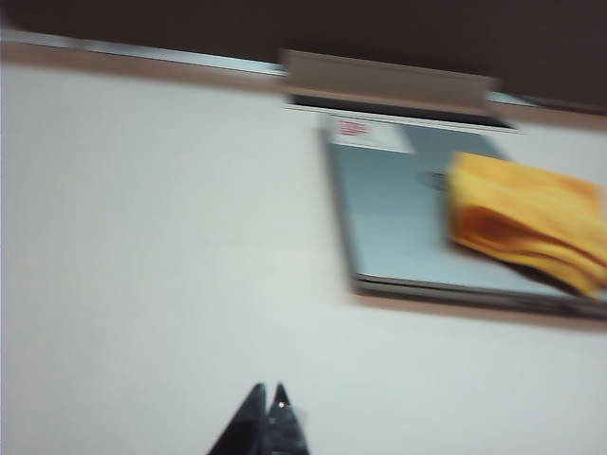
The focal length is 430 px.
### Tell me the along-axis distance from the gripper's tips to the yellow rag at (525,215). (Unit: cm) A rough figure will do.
25 cm or so.

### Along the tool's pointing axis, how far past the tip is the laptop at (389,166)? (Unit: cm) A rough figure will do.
38 cm in the pointing direction.

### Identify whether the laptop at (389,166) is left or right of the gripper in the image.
right

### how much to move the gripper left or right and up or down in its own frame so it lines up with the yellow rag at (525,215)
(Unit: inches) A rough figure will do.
The sideways and vertical offset from the gripper's axis to the yellow rag at (525,215) is 7 in to the right and 3 in down.

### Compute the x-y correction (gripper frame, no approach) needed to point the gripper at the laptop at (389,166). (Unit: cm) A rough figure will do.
In the gripper's frame, pointing the fingers straight at the laptop at (389,166) calls for a shift of 9 cm to the right and 9 cm down.

